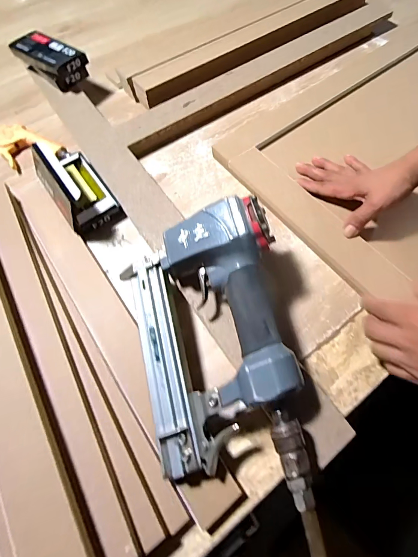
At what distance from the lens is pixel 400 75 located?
1.913ft

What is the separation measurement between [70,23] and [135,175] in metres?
0.502

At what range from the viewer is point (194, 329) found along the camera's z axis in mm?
437

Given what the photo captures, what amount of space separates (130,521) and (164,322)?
0.163 meters

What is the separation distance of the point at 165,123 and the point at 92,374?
360 millimetres

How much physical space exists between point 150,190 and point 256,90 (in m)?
0.273

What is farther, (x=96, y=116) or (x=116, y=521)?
(x=96, y=116)

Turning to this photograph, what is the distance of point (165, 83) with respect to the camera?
1.748 ft

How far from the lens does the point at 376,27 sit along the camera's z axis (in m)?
0.592

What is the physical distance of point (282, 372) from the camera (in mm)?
308

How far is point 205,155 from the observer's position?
1.714 ft

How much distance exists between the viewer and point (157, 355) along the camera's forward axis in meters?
0.365

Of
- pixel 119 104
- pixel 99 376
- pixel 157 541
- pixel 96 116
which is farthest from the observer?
pixel 119 104

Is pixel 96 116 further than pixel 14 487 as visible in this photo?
Yes

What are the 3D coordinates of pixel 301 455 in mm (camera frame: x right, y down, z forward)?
(78, 140, 304)

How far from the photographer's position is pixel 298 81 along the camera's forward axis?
1.854 ft

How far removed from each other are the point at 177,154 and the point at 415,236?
0.362 metres

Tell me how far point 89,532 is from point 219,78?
23.29 inches

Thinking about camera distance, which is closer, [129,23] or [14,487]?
[14,487]

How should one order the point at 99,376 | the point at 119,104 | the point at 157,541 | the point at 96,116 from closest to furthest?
the point at 157,541, the point at 99,376, the point at 96,116, the point at 119,104

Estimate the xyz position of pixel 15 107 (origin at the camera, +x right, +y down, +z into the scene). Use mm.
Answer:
(-335, -303, 617)

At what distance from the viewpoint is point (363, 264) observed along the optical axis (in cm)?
40.7

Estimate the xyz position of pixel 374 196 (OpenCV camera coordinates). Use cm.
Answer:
(19.4, -9.5, 37.7)
